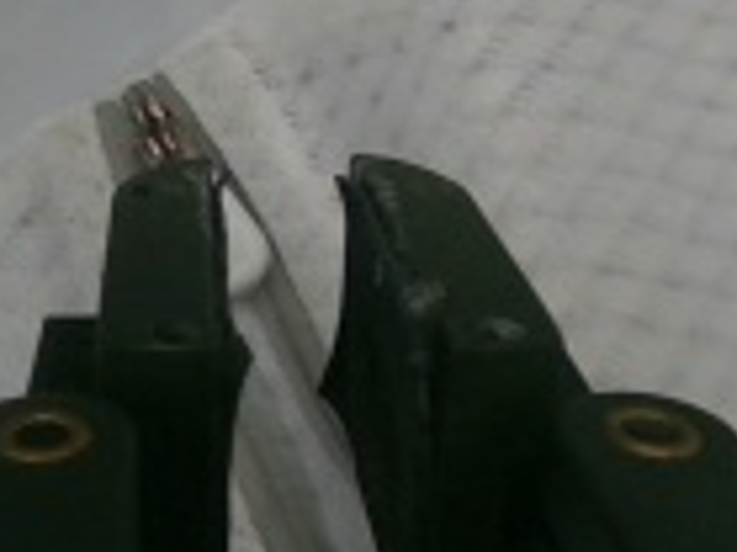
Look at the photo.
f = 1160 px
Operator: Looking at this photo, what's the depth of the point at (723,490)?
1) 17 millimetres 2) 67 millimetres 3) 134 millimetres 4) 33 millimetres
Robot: 2
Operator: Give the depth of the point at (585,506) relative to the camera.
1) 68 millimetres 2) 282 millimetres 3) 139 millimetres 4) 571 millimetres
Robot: 1
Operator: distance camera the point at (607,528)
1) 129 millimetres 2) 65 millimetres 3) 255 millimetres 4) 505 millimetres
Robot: 2
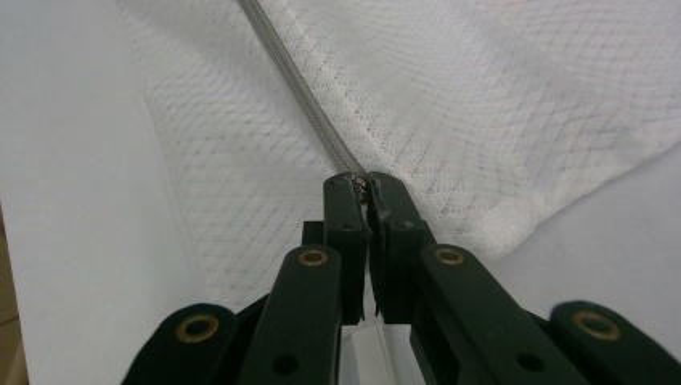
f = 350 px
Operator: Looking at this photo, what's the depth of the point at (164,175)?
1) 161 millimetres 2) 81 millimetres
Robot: 1
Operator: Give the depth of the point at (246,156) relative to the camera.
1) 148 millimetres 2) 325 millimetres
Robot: 1
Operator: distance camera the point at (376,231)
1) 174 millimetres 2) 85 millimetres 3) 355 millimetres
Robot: 2
